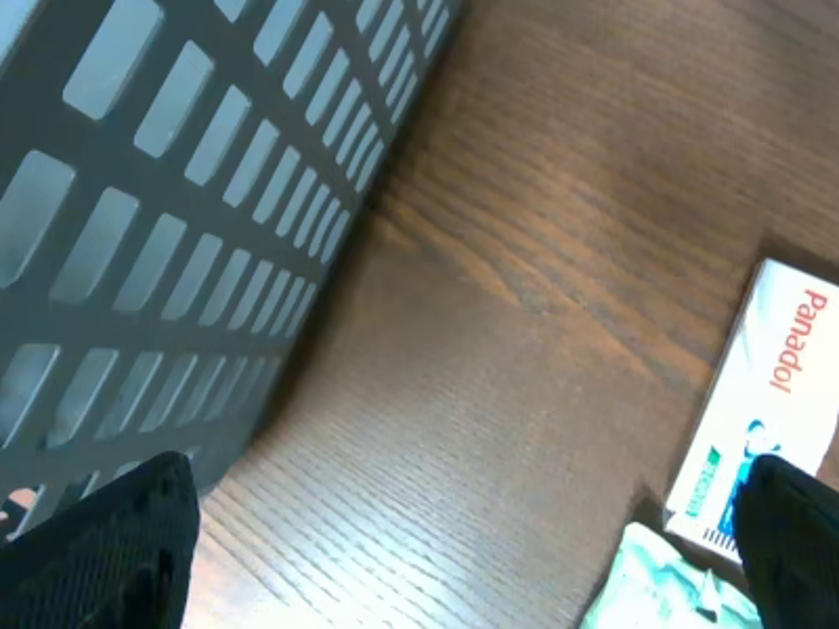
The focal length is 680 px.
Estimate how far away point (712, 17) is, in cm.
36.3
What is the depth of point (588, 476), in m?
0.32
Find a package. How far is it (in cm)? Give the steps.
Position in the image: (775, 399)
Edges: (717, 551), (822, 282)
Size in pixels = √((822 - 717)² + (551 - 282)²) = 289 px
Actual size ≈ 12.6 cm
Distance from the camera = focal length × actual size / size in pixels = 680 × 12.6 / 289 = 29.6 cm
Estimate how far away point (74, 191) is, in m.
0.14
